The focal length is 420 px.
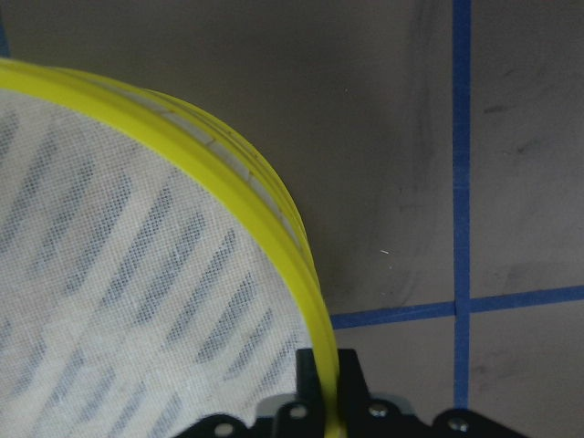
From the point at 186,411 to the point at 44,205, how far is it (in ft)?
0.31

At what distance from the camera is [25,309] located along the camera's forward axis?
0.513 feet

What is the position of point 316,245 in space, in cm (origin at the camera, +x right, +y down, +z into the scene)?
(1.1, 1.7, 24.9)

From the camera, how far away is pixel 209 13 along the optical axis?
21.6 centimetres

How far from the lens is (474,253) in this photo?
0.26 meters

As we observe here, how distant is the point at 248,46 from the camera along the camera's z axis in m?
0.22

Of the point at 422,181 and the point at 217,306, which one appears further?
the point at 422,181

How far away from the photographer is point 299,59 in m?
0.22

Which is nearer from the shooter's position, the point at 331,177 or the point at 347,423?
the point at 347,423

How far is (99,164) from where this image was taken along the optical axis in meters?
0.14

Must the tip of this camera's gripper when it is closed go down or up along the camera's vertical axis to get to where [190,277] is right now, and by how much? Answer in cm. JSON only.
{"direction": "up", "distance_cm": 3.7}

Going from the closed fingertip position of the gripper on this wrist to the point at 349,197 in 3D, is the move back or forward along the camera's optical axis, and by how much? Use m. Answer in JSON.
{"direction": "forward", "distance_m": 0.085}

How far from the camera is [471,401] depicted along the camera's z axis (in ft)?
0.93

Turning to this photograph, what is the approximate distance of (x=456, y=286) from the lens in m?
0.26

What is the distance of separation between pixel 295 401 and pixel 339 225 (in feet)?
0.46

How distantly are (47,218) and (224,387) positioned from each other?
0.299 ft

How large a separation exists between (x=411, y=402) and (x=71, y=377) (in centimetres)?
21.1

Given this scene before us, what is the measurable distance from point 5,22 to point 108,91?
0.16m

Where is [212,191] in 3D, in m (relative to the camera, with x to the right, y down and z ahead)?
(-0.023, -0.007, 0.111)

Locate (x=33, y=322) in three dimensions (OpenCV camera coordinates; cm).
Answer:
(-10.0, 4.0, 15.8)

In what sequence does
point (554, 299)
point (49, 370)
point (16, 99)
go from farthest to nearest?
point (554, 299) → point (49, 370) → point (16, 99)

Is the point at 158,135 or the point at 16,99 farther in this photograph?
the point at 16,99

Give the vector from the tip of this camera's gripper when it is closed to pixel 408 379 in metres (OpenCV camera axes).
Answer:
(0.062, 0.047, 0.116)

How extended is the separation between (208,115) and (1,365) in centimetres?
14.5

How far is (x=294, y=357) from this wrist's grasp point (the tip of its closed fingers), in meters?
0.01

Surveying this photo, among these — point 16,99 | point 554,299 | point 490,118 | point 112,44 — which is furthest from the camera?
point 554,299

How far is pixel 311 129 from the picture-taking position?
23.3 centimetres
